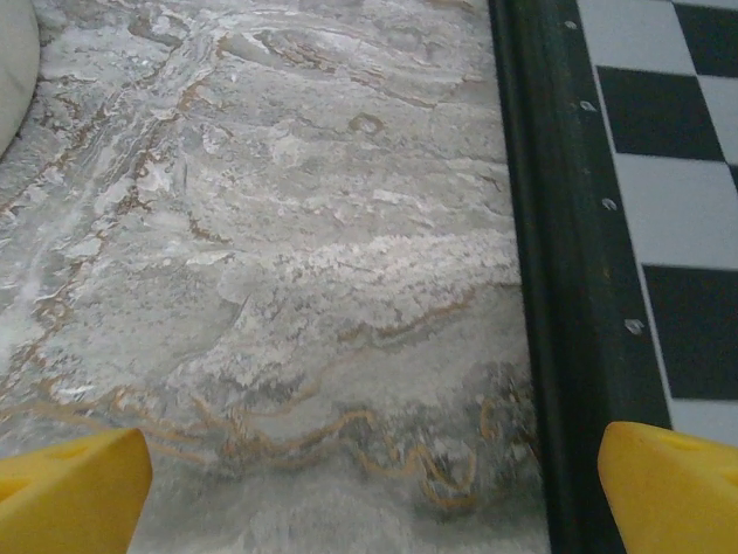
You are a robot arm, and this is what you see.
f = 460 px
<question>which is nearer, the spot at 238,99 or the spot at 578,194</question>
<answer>spot at 578,194</answer>
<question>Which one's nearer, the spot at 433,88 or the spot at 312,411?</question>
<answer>spot at 312,411</answer>
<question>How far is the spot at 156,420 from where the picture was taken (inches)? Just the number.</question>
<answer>5.6</answer>
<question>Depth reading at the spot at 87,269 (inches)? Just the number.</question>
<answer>6.2</answer>
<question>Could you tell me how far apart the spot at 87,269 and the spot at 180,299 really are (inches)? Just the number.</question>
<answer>1.4</answer>
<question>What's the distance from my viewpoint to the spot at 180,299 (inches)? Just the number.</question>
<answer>6.2</answer>
